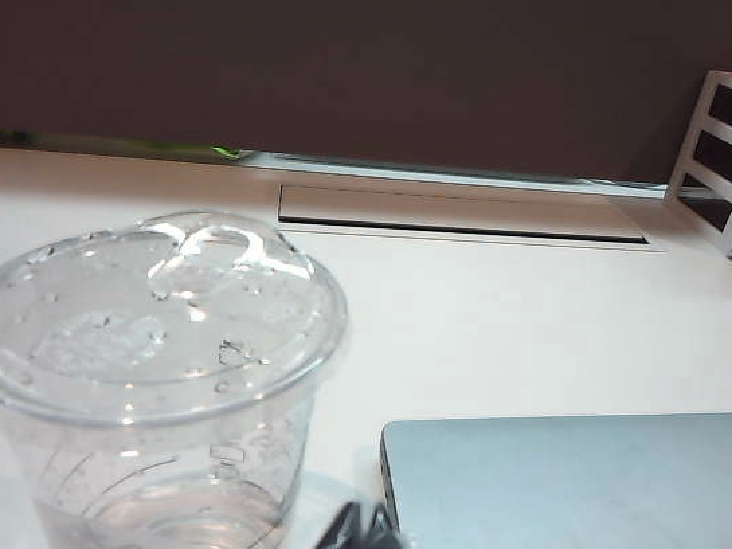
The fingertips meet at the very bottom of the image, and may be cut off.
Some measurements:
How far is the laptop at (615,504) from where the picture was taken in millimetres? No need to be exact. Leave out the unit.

289

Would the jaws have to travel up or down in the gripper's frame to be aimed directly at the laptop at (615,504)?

down

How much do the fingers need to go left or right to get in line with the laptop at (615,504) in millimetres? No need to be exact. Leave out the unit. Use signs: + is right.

98

